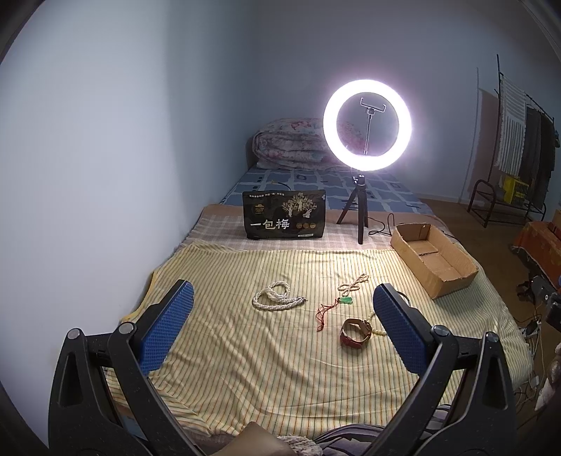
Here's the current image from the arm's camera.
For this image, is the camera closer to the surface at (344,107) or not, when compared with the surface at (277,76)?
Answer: yes
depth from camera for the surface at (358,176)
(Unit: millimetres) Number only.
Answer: 609
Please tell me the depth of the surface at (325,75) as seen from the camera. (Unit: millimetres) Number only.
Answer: 1471
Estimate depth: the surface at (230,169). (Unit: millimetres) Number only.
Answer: 1067
